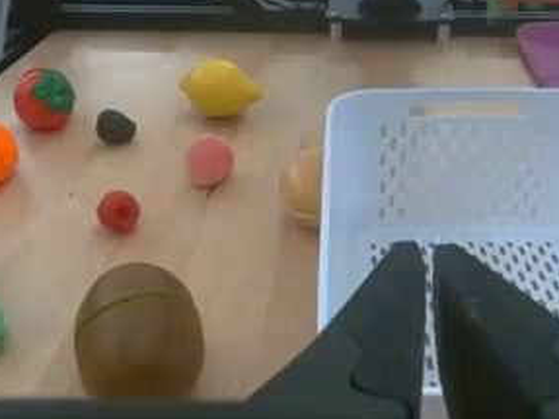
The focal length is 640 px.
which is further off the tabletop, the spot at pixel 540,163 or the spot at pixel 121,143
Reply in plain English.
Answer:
Of the spot at pixel 540,163 and the spot at pixel 121,143, the spot at pixel 540,163 is higher.
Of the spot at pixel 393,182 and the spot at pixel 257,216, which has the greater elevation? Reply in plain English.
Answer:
Of the spot at pixel 393,182 and the spot at pixel 257,216, the spot at pixel 393,182 is higher.
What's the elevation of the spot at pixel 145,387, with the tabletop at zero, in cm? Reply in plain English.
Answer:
Measured up from the tabletop, the spot at pixel 145,387 is at 2.5 cm.
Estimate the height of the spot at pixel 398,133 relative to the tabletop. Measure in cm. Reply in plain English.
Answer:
Relative to the tabletop, the height of the spot at pixel 398,133 is 6.5 cm.
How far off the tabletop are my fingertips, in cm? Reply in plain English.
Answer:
The tool tip's height over the tabletop is 15.8 cm.
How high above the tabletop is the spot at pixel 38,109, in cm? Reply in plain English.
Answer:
The spot at pixel 38,109 is 2.3 cm above the tabletop.
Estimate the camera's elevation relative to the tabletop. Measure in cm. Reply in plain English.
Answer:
The lens's height over the tabletop is 23.3 cm.
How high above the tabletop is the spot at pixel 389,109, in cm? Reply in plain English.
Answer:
Relative to the tabletop, the height of the spot at pixel 389,109 is 7.9 cm.
